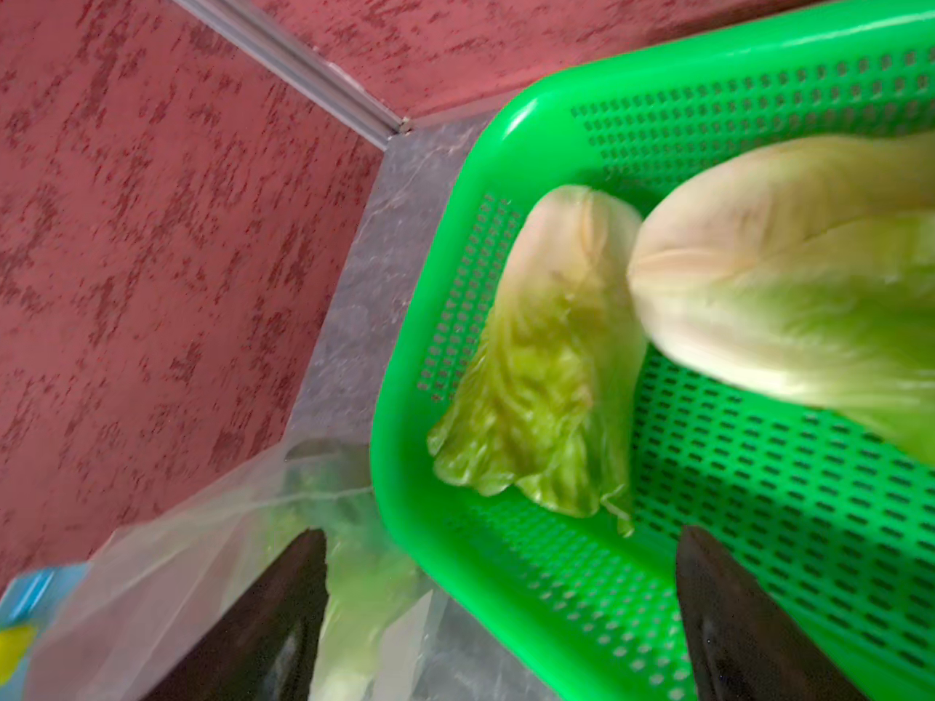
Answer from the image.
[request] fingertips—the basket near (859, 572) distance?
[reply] approx. 198 millimetres
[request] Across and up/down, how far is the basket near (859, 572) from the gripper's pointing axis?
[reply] right 153 millimetres, down 104 millimetres
